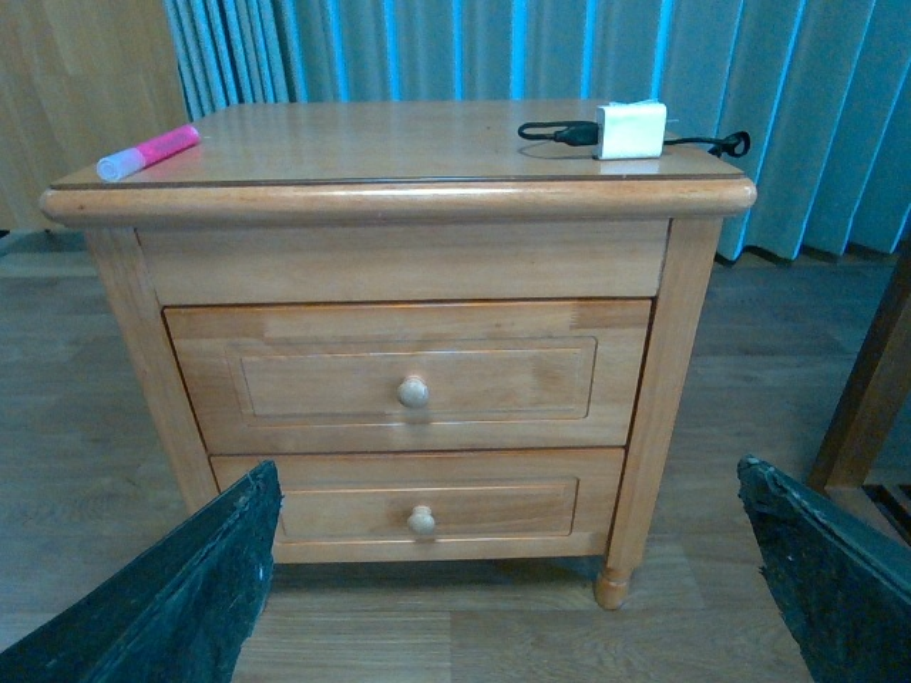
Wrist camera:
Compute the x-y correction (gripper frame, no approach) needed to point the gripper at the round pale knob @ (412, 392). Left: 4.4 centimeters, then down: 18.6 centimeters
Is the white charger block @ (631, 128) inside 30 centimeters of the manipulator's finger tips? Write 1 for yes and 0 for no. 0
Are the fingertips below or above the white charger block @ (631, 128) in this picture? Below
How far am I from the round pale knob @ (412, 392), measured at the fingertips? Roughly 35.3 centimeters
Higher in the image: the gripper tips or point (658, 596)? The gripper tips
